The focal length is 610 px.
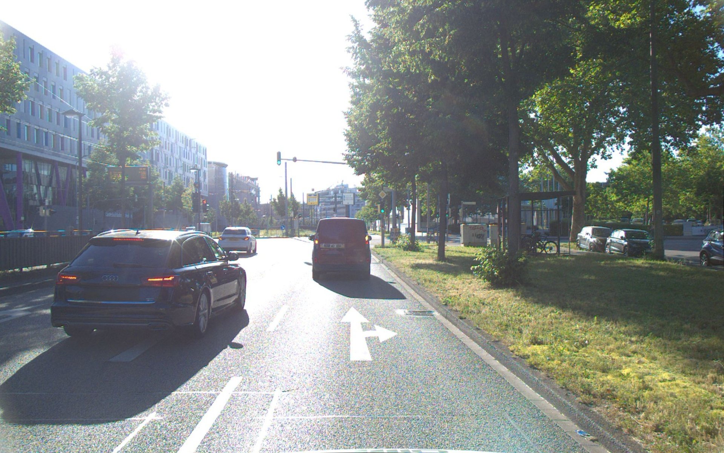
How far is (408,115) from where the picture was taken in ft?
74.0

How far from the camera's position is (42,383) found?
20.5 ft

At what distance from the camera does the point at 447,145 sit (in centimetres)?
2030

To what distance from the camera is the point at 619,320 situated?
933cm

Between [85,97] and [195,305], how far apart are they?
58.1ft

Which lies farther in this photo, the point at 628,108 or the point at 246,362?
the point at 628,108

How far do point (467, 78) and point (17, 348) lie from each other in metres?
9.97

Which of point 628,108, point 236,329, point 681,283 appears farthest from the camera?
point 628,108

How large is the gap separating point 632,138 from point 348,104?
14.4 m

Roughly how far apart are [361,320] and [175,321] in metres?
4.26

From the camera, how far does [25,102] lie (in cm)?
1471

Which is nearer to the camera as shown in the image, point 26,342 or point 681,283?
point 26,342

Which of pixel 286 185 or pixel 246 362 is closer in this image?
pixel 246 362

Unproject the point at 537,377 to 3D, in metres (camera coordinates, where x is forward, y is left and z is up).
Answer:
(6.31, -1.76, -1.52)

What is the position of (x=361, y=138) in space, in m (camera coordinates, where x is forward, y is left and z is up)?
(31.81, 0.32, 4.19)

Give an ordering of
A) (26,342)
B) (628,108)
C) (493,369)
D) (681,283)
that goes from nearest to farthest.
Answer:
(493,369)
(26,342)
(681,283)
(628,108)

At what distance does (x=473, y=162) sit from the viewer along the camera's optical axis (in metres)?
21.8

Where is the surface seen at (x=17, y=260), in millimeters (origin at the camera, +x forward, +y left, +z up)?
(14865, 8550, -881)

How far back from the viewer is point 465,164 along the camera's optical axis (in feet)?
71.5

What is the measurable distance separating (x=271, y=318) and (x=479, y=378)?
5073 millimetres

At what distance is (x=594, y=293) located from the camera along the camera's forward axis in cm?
1219

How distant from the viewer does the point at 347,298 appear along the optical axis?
14.1 metres

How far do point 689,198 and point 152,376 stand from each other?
83509 mm
